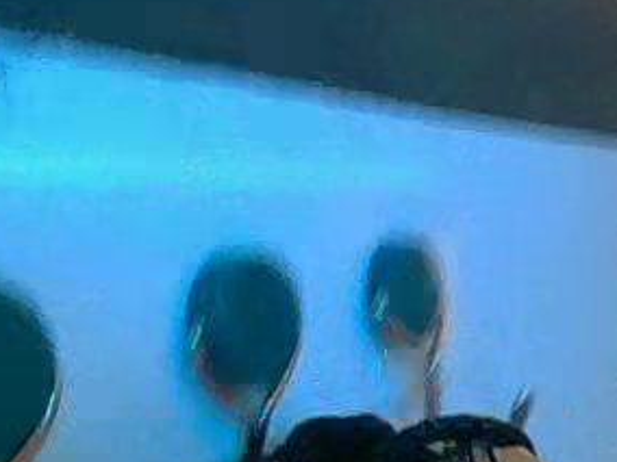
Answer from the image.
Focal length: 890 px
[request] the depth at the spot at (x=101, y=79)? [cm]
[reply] I'd say 11.7 centimeters.
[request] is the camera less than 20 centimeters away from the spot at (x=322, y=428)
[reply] yes
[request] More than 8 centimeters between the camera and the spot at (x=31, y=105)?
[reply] yes
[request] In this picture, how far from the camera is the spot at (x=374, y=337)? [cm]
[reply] About 15.0 centimeters.
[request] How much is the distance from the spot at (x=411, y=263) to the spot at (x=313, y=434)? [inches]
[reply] Around 2.3 inches, point to point.
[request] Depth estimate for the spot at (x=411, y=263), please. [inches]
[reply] 6.5 inches from the camera.
